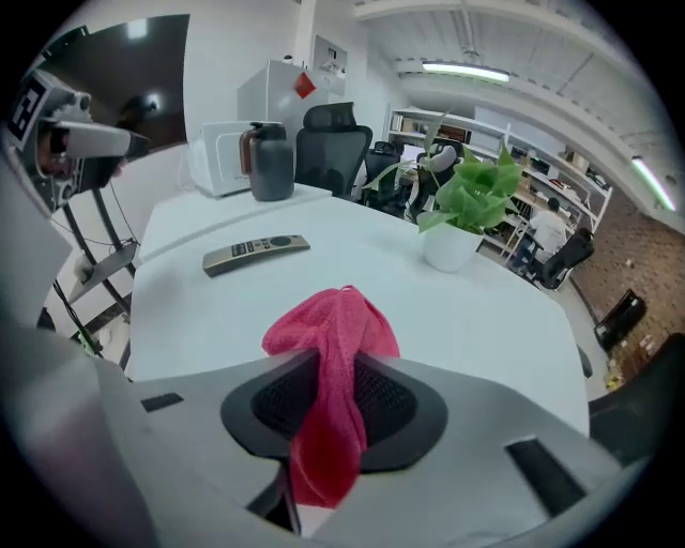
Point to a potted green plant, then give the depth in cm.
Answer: x=459, y=203, 18.0 centimetres
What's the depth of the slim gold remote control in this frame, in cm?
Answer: about 22.7 centimetres
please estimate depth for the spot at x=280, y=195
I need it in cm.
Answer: about 43.4 centimetres
